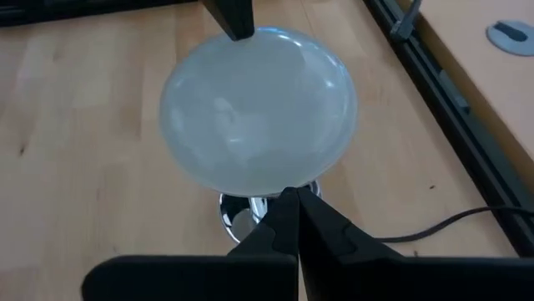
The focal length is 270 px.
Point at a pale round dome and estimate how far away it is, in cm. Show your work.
Position in the image: (259, 105)
Opposite edges: (162, 129), (356, 95)
Size in pixels = sqrt((356 - 162)^2 + (129 - 95)^2) = 197 px
Real size: about 9.7 cm
Distance = focal length * real size / size in pixels = 270 * 9.7 / 197 = 13.3 cm
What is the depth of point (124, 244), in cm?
25.1
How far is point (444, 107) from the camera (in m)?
0.306
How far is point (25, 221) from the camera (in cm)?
26.4
